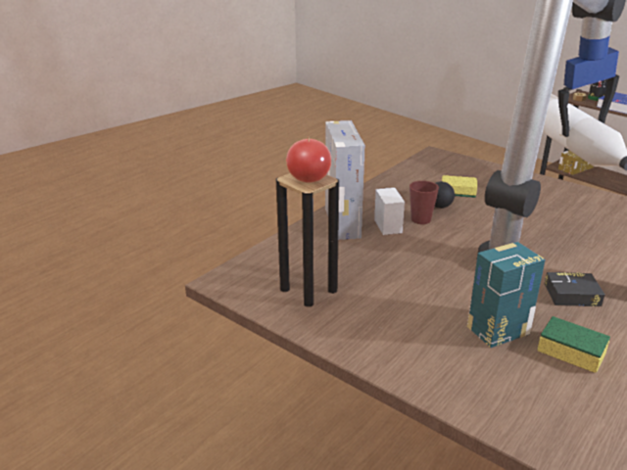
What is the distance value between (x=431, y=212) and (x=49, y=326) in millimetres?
1744

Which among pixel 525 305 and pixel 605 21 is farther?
pixel 605 21

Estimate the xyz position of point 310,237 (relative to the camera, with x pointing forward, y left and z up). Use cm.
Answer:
(109.2, 0.6, -0.4)

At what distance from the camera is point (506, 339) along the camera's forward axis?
1066 mm

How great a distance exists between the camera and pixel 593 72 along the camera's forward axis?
4.366 feet

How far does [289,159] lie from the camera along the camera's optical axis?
105.8 centimetres

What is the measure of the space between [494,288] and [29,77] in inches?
152.72

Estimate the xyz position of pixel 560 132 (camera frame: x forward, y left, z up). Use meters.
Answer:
(1.447, -0.582, 0.241)

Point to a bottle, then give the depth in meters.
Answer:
(586, 137), 1.379 meters

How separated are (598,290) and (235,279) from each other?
0.701 meters

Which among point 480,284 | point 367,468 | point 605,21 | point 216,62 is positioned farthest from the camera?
point 216,62

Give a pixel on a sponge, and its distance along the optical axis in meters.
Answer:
[573,344], 1.009 meters

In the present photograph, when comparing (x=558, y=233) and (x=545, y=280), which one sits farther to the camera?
(x=558, y=233)

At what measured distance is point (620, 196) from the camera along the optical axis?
1.576m

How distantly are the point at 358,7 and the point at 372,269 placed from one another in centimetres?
389.5

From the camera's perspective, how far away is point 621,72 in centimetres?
341.6

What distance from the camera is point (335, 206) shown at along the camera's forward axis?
111.1 cm

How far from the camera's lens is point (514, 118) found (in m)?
1.146

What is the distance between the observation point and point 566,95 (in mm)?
1347
